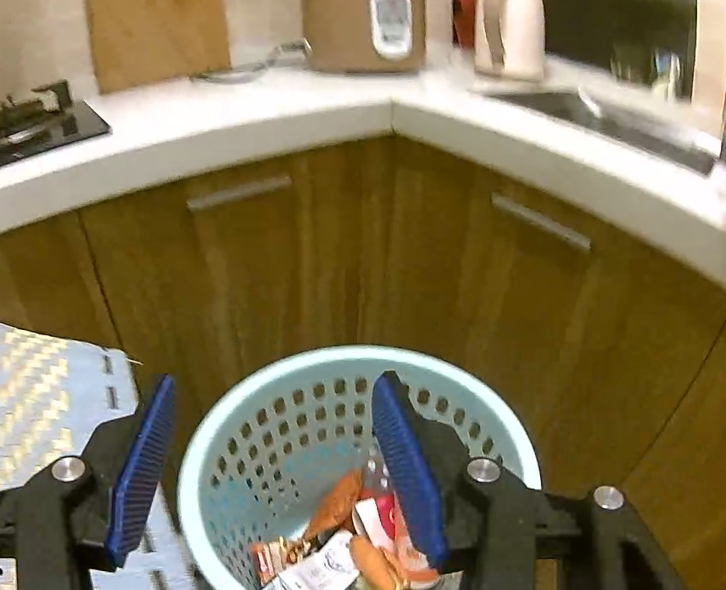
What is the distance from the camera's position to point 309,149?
571mm

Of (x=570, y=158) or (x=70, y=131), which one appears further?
(x=70, y=131)

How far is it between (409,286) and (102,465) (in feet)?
2.289

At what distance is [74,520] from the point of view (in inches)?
2.21

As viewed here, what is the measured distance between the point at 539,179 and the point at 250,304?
16.86 inches

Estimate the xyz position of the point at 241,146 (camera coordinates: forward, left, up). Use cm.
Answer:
(49.5, 14.0, 17.7)

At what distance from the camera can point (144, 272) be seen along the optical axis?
509mm

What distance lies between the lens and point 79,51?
0.722 metres

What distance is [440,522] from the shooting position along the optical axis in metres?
0.072

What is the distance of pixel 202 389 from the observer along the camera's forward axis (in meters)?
0.661

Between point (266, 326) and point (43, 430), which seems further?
point (266, 326)

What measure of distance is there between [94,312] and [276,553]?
362 millimetres

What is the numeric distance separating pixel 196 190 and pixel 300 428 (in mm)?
302

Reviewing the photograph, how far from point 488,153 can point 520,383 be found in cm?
31.8

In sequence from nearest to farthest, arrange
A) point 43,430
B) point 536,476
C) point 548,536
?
point 548,536, point 43,430, point 536,476

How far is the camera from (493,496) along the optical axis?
0.245ft

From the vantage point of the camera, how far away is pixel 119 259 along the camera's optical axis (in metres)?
0.477

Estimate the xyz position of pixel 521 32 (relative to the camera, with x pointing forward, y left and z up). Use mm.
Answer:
(753, -346, 514)

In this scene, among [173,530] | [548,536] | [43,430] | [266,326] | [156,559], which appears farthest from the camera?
[266,326]

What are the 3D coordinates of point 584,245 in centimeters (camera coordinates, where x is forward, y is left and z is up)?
(44.6, -24.5, 5.0)

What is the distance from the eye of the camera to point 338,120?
564 mm

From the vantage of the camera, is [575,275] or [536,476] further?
[575,275]

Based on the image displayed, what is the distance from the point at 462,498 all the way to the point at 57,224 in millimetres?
497
